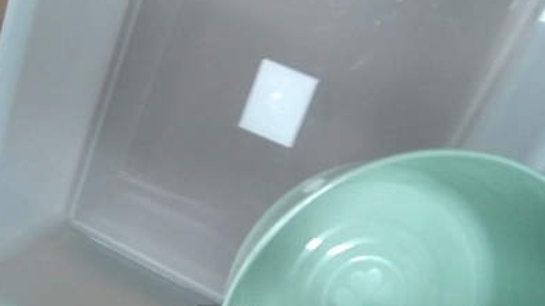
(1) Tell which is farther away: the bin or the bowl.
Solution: bin
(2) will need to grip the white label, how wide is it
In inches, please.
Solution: 1.4
